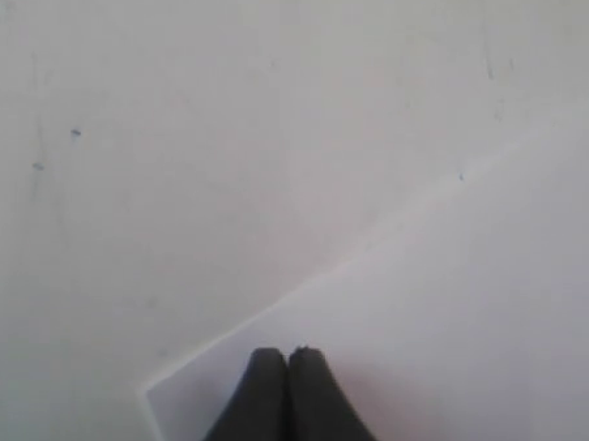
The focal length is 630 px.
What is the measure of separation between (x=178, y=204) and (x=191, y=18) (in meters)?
0.03

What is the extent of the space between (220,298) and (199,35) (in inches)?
1.83

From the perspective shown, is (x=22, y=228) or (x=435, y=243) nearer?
(x=22, y=228)

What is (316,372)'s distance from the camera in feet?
0.34

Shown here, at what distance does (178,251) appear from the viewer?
0.10m

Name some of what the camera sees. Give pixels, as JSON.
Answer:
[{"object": "paper", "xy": [490, 320]}]

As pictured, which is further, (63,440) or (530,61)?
(530,61)

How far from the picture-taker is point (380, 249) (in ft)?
0.45

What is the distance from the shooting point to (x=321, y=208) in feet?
0.41

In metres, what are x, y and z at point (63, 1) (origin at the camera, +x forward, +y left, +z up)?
(0.097, 0.036, 0.034)

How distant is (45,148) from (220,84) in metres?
0.03

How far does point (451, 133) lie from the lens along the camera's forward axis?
14.8 centimetres

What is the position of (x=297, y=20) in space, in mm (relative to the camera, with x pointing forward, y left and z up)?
(125, 0, 39)

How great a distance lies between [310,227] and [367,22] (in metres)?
0.05

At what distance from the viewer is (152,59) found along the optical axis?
10.5cm

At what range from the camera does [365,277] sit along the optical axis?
0.14m

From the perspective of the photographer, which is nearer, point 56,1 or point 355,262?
point 56,1

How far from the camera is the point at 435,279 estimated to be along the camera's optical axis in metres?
0.15
